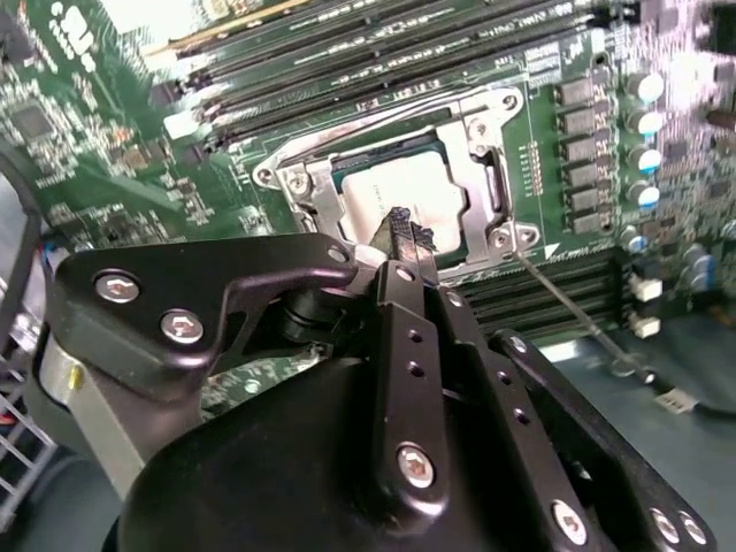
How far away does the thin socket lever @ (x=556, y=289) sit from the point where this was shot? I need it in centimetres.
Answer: 20.1 cm
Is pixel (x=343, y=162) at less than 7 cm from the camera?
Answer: No
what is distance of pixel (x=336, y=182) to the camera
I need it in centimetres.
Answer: 17.1 cm
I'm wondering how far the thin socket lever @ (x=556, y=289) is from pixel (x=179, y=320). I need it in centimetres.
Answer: 17.1 cm
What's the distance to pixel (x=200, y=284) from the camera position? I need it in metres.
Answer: 0.082 m
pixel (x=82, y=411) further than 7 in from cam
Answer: No
